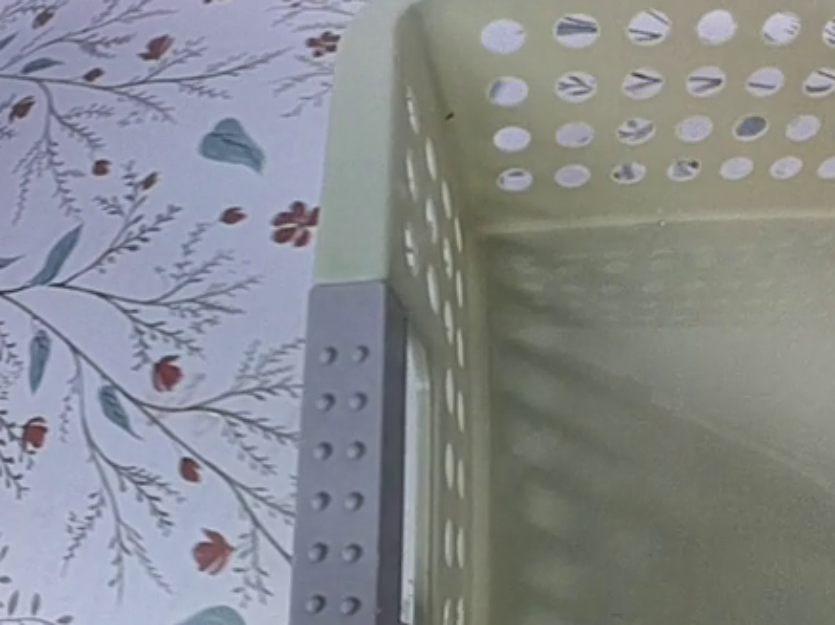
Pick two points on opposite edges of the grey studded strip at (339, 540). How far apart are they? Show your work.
Physical size ≈ 1.3 cm
Opposite edges: (294, 539), (399, 542)
Size in the image = sqrt((399 - 294)^2 + (542 - 539)^2) = 105 px
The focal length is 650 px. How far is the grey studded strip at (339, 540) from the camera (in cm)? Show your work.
Depth = focal length * physical size / size in the image = 650 * 1.3 / 105 = 8.0 cm
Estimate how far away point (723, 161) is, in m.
0.134
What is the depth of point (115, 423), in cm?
18.8
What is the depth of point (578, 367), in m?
0.152
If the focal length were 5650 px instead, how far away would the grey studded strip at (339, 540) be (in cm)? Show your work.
Depth = focal length * physical size / size in the image = 5650 * 1.3 / 105 = 70.0 cm
